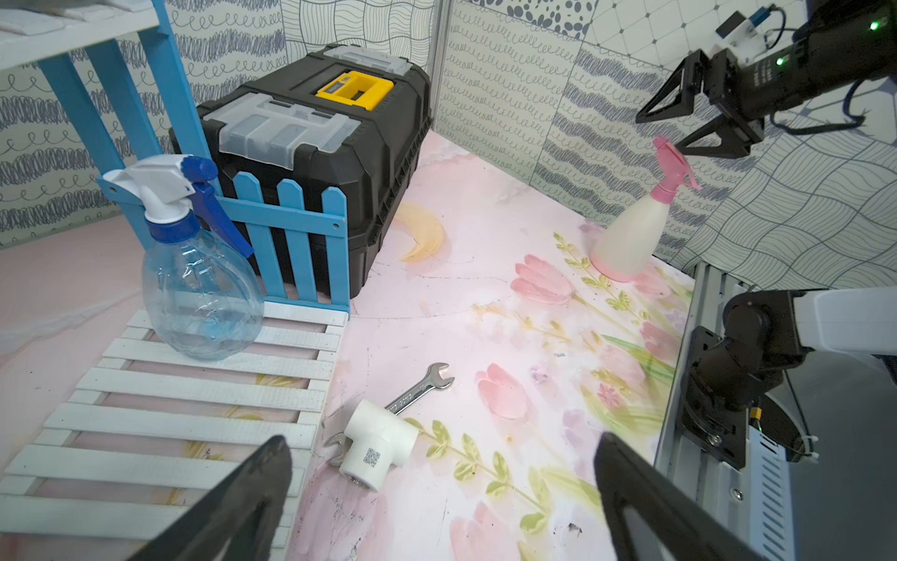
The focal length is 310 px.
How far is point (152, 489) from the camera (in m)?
0.242
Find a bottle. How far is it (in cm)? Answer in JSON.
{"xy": [203, 300], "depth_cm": 26.8}
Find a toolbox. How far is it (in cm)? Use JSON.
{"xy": [325, 123], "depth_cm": 33.4}
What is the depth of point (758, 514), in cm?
32.5
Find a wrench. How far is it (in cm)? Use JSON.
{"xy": [434, 382], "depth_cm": 35.5}
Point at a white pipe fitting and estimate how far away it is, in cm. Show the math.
Location: (381, 435)
Endpoints: (344, 432), (404, 463)
Size in pixels = √((404 − 344)² + (463 − 432)²) = 68 px
Actual size ≈ 5.9 cm
Depth = focal length × actual size / size in pixels = 310 × 5.9 / 68 = 26.9 cm
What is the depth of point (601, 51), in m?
0.595
